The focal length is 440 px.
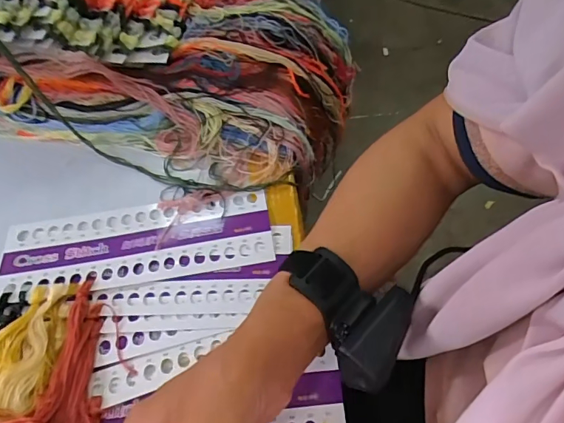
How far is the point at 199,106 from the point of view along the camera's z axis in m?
0.481

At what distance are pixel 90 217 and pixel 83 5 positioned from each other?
8.29 inches

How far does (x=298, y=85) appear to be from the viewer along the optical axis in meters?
0.478

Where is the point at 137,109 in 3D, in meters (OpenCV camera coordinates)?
(-0.156, -0.109, 0.486)

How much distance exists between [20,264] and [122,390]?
6.22 inches

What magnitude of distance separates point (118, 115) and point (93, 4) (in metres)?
0.112

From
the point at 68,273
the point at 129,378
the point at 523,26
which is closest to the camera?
the point at 523,26

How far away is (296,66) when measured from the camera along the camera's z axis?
476 mm

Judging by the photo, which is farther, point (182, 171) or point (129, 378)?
point (182, 171)

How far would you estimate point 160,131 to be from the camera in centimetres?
48.4

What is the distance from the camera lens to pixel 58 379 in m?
0.347

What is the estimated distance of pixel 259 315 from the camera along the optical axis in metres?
0.276

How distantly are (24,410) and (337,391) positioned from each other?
0.757 feet

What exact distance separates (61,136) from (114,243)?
15.7 cm

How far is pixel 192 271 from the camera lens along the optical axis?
1.296ft

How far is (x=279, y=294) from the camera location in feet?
0.927

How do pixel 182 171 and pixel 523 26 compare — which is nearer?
pixel 523 26

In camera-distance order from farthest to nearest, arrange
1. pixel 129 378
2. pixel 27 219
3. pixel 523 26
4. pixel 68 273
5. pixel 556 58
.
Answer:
pixel 27 219 > pixel 68 273 > pixel 129 378 > pixel 523 26 > pixel 556 58

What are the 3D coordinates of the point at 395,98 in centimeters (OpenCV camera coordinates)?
(39.7, -39.5, 153.8)

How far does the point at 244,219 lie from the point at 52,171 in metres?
0.220

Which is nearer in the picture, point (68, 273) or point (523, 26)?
point (523, 26)

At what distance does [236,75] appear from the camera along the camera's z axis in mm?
471

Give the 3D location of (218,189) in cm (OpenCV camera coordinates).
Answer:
(-6.2, -2.1, 43.7)
